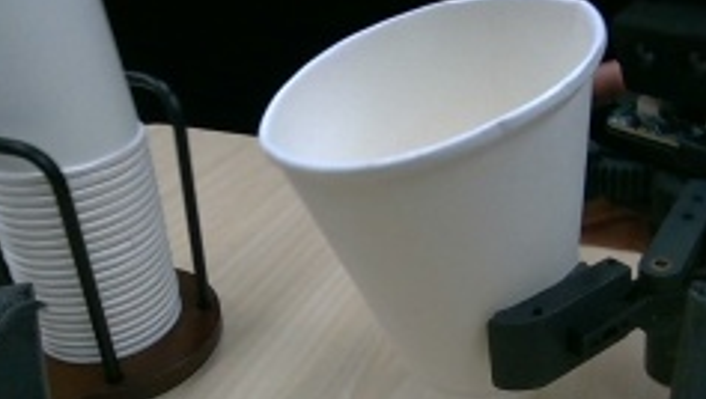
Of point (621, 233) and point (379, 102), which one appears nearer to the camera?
point (379, 102)

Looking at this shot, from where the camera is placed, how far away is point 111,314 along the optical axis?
284 mm

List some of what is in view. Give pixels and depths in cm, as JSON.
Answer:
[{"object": "cup", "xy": [436, 180], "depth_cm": 13.4}]

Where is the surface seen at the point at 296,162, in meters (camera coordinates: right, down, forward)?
(-0.013, -0.008, 0.141)

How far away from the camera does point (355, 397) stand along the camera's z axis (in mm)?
290

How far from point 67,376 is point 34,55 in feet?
0.47

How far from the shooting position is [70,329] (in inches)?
11.13

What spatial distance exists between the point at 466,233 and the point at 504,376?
4.5 centimetres

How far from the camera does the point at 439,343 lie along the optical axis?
0.565 ft

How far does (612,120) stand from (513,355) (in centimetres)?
11.0

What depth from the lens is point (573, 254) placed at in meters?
0.17

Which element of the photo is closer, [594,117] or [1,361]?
[1,361]

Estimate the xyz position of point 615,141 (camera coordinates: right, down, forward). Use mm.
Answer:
(90, -19, 232)

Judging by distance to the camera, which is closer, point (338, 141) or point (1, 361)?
point (1, 361)

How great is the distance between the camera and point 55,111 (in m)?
0.24

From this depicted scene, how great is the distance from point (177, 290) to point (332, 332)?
82 mm

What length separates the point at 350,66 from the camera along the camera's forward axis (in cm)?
18.4

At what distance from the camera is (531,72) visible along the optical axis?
177 mm
